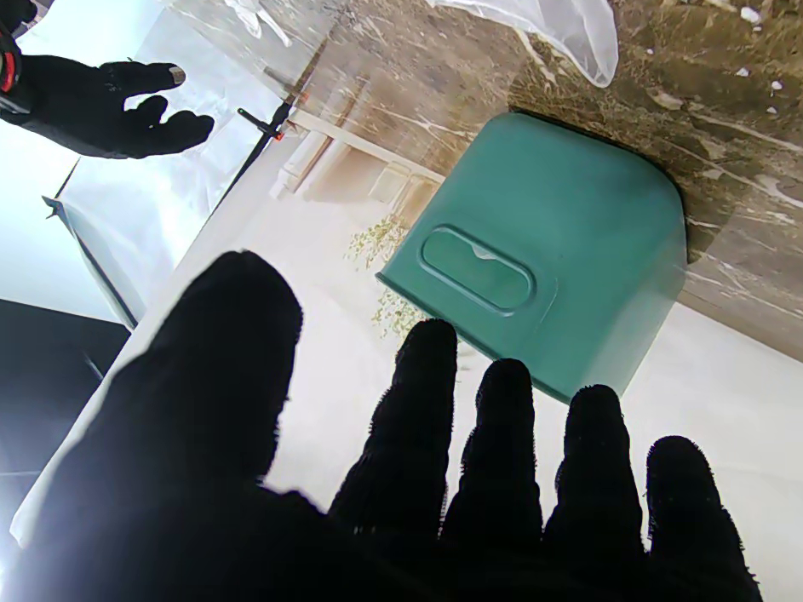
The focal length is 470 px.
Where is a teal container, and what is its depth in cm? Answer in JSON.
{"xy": [539, 258], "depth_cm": 26.6}
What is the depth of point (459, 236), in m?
0.284
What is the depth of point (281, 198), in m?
1.024
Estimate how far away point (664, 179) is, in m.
0.277
